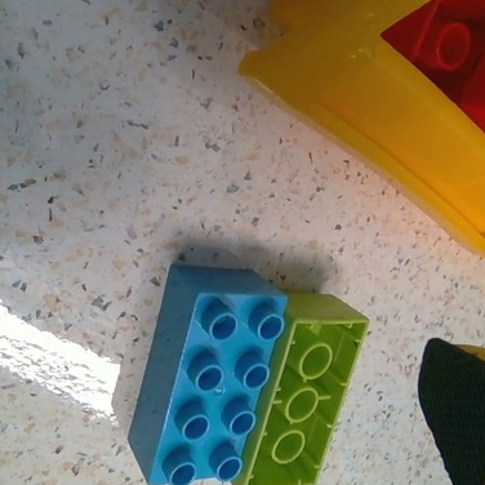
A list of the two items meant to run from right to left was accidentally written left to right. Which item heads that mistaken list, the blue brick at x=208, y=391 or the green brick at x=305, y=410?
the blue brick
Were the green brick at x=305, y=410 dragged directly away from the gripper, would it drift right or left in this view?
right
